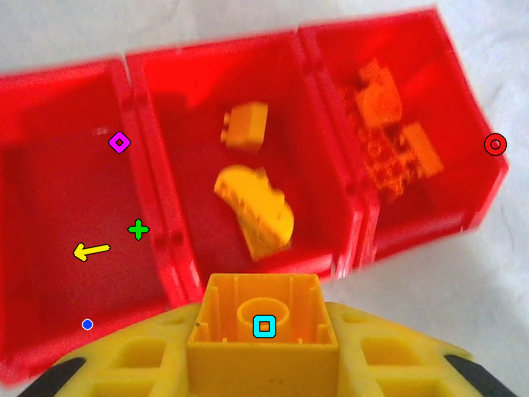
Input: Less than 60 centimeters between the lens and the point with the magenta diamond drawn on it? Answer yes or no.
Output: yes
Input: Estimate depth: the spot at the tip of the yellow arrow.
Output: 25 centimeters
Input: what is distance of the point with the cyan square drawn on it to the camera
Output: 8 centimeters
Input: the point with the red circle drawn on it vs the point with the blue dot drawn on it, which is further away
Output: the point with the red circle drawn on it
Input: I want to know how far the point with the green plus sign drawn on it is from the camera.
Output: 26 centimeters
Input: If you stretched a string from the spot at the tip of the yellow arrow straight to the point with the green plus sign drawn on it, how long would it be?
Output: 5 centimeters
